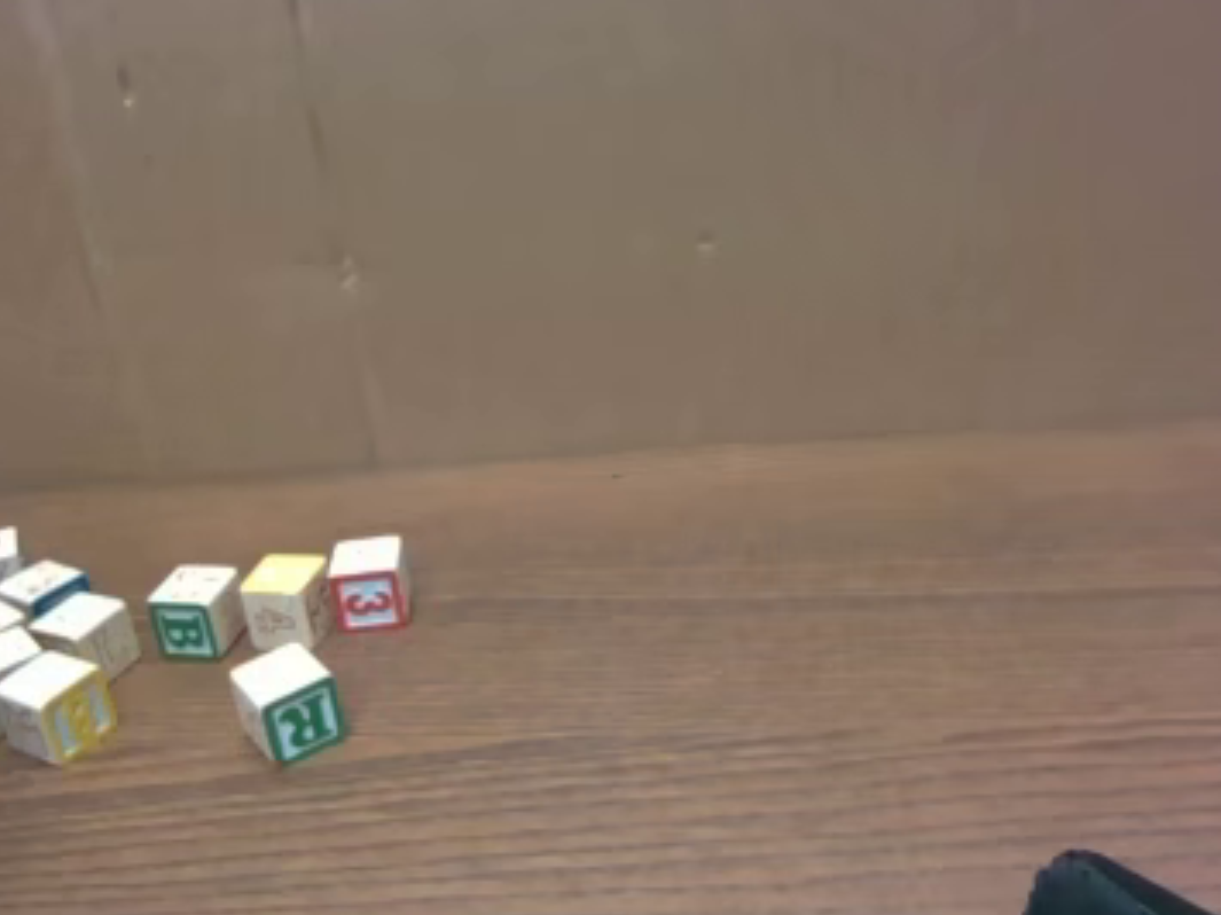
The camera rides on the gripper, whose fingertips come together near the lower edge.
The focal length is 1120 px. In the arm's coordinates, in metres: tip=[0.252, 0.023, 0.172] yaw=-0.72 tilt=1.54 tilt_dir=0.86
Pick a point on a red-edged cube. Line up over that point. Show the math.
Red-edged cube: at (369, 572)
Spot straight below the gripper: below the picture
Offset right in the picture ~ -0.077 m
Offset up in the picture ~ 0.347 m
Picture right, in the arm's axes = (cos(yaw), sin(yaw)) = (cos(-0.72), sin(-0.72)) = (0.752, -0.659)
Picture up, in the arm's axes = (-sin(yaw), cos(yaw)) = (0.659, 0.752)
Move = offset right * picture right + offset up * picture up = -0.077 * (0.752, -0.659) + 0.347 * (0.659, 0.752) = (0.171, 0.312) m
Target = tip + move = (0.252, 0.023) + (0.171, 0.312) = (0.423, 0.335) m
Length of the move = sqrt(0.171**2 + 0.312**2) = 0.356 m
Already lined up (within 0.02 m)? 0.356 >= 0.02, so no
